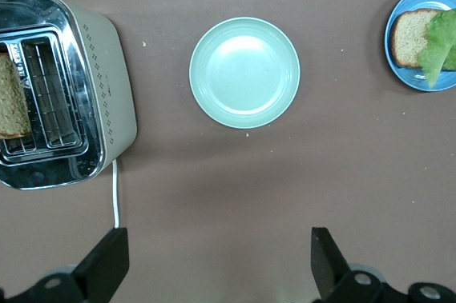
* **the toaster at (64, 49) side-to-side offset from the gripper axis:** Left 21 centimetres
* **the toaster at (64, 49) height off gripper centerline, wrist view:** Up 13 centimetres
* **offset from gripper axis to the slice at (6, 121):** Left 28 centimetres, up 4 centimetres
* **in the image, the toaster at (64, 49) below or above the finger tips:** Above
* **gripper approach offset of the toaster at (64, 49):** 23 centimetres
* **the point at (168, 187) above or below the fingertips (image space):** Above
